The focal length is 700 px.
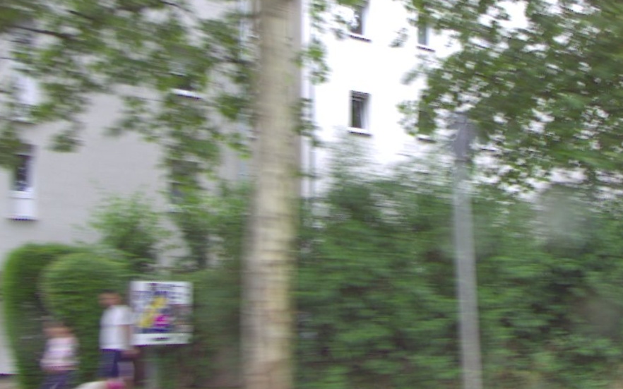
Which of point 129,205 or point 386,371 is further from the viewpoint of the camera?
point 129,205

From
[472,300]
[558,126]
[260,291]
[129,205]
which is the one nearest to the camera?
[260,291]

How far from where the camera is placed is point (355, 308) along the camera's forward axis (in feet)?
23.0

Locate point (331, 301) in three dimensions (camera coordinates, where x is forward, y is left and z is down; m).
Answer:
(7.00, -0.21, 1.04)

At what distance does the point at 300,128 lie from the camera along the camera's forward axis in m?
10.8

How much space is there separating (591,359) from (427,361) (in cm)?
305

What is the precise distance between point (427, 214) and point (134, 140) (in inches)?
414

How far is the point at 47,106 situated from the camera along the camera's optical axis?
36.7 ft

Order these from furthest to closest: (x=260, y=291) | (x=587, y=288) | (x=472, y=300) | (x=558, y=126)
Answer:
(x=558, y=126) > (x=587, y=288) > (x=472, y=300) > (x=260, y=291)

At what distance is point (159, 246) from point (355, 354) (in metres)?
9.58

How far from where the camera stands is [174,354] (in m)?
12.1

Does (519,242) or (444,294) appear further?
(519,242)

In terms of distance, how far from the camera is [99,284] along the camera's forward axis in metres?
11.7

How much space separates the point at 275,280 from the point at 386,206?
1.53 metres

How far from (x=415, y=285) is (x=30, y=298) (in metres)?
7.74

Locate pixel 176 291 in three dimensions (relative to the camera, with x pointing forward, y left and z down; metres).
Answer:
(11.71, 2.28, 1.58)

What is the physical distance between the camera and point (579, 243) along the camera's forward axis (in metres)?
8.42

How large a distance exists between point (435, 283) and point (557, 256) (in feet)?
5.72

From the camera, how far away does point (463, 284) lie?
22.1ft

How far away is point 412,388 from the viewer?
7082 millimetres

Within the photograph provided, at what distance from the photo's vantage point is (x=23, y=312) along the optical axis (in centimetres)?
1193

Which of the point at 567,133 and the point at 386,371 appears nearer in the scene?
the point at 386,371

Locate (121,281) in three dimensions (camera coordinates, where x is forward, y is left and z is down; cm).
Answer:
(1234, 337, 149)
